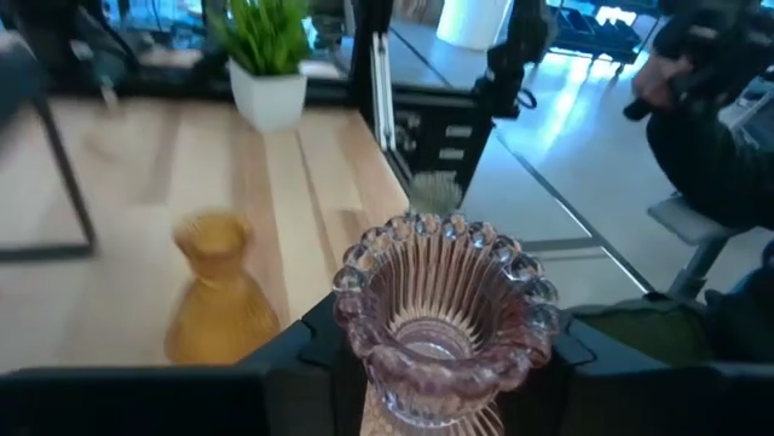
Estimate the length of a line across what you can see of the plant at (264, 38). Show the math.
True size: about 10.7 cm
Opposite edges: (219, 38), (306, 38)
Size in pixels = 306 - 219 = 87 px
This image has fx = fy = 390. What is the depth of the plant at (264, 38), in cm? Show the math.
Depth = focal length * true size / size in pixels = 390 * 10.7 / 87 = 48.0 cm
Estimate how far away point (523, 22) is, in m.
0.676
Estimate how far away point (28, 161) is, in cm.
40.7
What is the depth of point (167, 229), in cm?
36.8
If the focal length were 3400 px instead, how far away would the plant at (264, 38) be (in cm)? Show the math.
Depth = focal length * true size / size in pixels = 3400 * 10.7 / 87 = 418.2 cm
